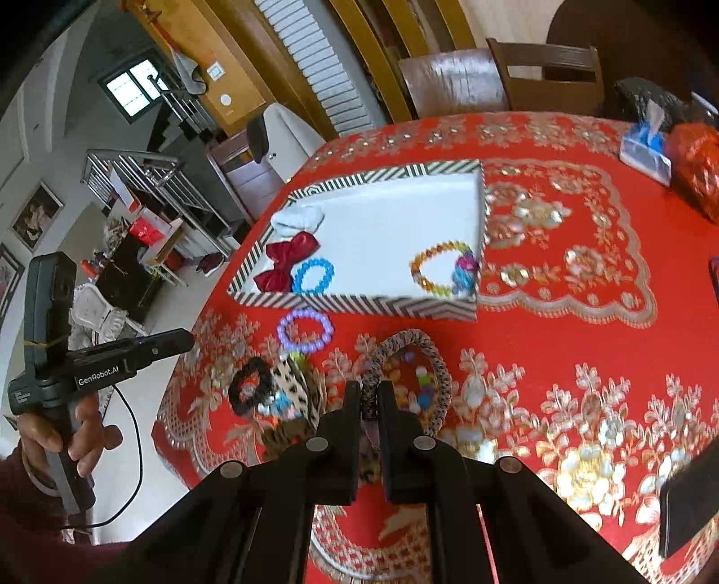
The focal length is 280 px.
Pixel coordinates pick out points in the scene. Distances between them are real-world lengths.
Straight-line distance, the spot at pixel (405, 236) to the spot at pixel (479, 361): eighteen centimetres.
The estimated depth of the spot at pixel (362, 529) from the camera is eighteen centimetres.
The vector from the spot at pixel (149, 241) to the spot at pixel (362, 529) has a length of three hundred thirteen centimetres.
